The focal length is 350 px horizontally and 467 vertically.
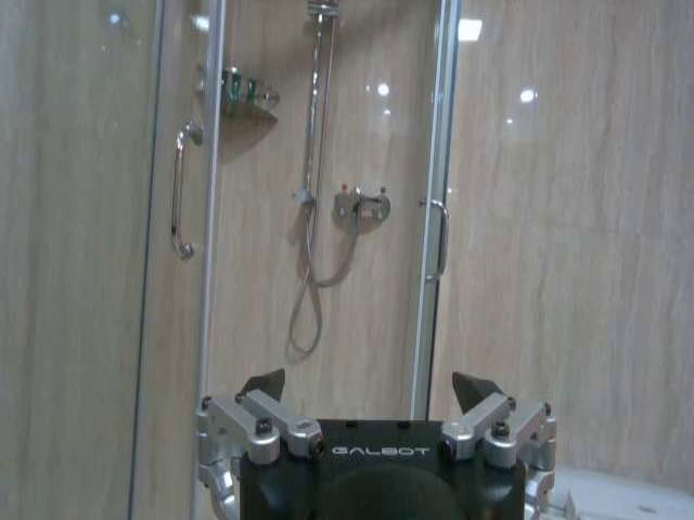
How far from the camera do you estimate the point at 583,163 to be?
117.3 cm

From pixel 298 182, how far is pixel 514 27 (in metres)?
0.849

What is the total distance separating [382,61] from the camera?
128.6cm

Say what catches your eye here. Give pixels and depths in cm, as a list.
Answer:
- shower hose (312, 195): 130.1 cm

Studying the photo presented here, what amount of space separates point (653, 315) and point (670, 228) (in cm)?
21.8

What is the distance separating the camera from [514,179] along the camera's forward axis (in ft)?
3.959

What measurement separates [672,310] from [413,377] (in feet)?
3.036

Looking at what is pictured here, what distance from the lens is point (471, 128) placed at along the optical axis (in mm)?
1229

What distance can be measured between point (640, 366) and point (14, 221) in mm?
1644

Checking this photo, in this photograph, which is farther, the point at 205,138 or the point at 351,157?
the point at 351,157

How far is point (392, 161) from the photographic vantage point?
1273 mm

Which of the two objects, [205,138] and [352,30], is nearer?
[205,138]

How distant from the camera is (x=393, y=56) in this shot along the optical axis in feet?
4.198

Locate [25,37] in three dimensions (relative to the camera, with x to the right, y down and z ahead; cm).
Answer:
(-59.8, -30.3, 64.8)

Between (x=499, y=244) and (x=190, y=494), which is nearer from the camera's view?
(x=190, y=494)

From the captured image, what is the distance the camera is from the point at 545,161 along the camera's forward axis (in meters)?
1.191

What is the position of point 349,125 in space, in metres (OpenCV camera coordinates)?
(-0.010, -0.370, 1.298)

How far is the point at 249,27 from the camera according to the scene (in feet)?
4.348
